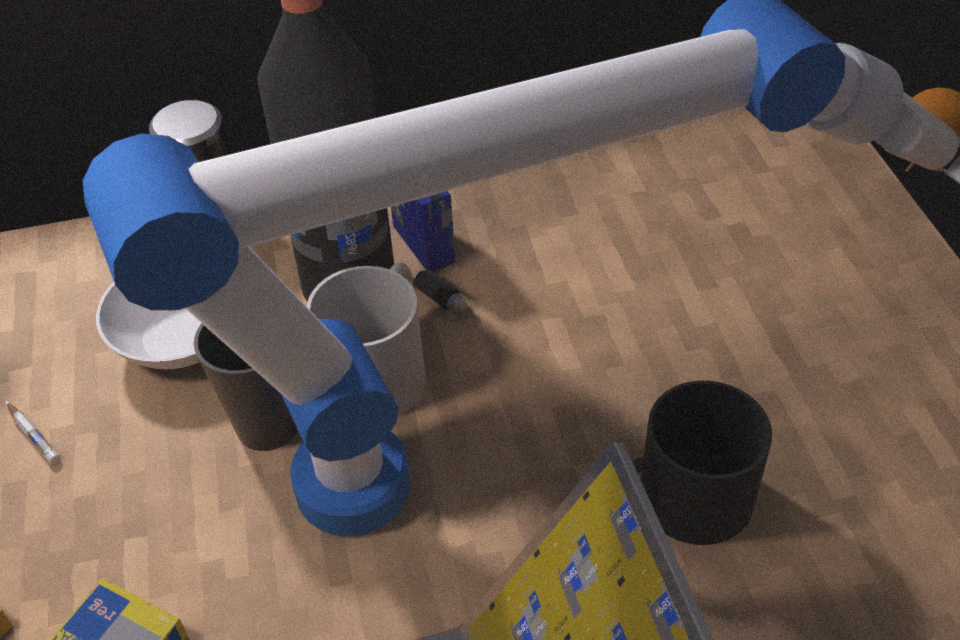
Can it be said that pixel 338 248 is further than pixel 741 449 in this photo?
Yes

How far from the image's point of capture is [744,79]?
2.428ft

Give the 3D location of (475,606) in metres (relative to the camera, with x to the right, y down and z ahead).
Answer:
(-0.003, 0.199, 0.781)

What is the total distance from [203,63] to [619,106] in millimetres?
691

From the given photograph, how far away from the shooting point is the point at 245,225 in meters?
0.630

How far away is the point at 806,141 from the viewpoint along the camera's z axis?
1166 millimetres

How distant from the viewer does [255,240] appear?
64.3 cm

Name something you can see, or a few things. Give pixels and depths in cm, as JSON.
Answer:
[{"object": "plug", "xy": [440, 291], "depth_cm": 100.9}]

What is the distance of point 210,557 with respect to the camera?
0.853 metres

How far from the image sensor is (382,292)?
940 mm

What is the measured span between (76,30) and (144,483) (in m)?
0.547

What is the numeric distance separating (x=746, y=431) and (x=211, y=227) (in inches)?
17.59

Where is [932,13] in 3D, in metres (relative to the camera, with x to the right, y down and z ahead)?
(1.205, -0.816, 2.988)

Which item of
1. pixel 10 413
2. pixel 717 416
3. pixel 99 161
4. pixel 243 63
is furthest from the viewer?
pixel 243 63

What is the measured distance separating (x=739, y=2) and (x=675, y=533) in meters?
0.387

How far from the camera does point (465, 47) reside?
1.318 meters

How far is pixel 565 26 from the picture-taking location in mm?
1330

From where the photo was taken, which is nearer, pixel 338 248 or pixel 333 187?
pixel 333 187
